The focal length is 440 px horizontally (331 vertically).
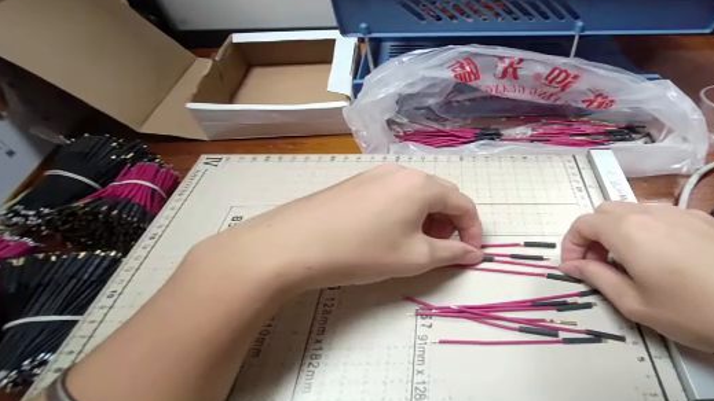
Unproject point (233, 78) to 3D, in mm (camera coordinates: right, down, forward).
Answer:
(-138, -189, 557)

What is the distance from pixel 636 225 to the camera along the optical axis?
0.564 ft

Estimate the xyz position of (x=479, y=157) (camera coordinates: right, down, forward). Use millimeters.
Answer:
(97, -46, 334)

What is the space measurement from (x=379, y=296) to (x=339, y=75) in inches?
12.52

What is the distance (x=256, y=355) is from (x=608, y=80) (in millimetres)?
385

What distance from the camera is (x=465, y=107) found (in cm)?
44.2

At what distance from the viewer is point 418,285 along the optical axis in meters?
0.252

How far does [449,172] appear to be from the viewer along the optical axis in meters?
0.324

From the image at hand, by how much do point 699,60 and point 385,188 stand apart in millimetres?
630

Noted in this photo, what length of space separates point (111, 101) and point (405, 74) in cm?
28.7

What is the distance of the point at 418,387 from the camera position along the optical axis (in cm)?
21.0

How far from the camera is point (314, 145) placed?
0.454m

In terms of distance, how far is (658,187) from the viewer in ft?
1.117

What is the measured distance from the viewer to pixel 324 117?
43.3 centimetres

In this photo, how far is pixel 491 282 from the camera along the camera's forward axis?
24.4 centimetres

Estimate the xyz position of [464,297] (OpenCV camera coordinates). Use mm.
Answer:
(60, 72, 240)
